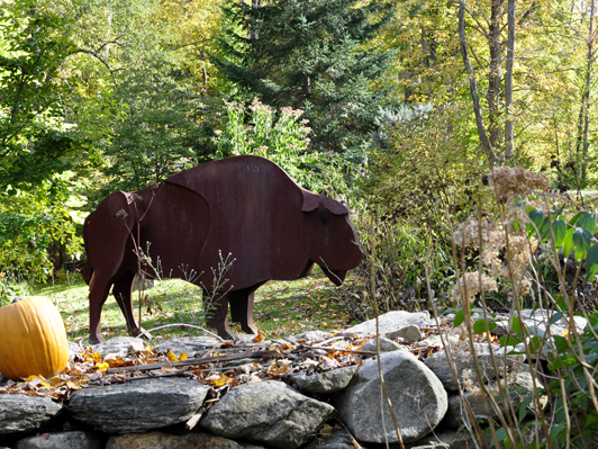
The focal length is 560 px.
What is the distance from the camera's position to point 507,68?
14.2 metres

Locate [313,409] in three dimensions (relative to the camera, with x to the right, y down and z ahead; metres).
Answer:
(0.08, 1.01, 3.05)

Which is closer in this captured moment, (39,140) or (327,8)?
(39,140)

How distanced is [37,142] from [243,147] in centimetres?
384

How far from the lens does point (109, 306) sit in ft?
33.9

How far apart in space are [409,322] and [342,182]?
299 inches

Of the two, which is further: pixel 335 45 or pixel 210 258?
pixel 335 45

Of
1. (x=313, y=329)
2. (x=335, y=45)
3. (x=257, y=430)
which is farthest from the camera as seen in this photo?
(x=335, y=45)

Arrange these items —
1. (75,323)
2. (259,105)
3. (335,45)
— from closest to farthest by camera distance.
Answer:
(75,323) < (259,105) < (335,45)

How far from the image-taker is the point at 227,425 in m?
2.90

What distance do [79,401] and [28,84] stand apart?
7350 millimetres

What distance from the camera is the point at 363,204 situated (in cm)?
954

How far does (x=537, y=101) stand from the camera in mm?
18564

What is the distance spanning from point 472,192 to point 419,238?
0.99 meters

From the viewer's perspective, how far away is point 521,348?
328 cm

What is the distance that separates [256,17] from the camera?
18.2 meters

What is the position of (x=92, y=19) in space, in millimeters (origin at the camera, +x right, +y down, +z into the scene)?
(-7655, -7593, 20563)

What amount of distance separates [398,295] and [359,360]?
11.6 feet

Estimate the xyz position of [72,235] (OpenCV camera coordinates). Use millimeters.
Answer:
(-4566, 227, 11168)

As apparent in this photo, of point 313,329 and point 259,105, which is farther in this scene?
point 259,105

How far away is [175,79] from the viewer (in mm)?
19115

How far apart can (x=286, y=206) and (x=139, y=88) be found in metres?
11.5

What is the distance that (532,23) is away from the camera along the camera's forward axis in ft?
59.2
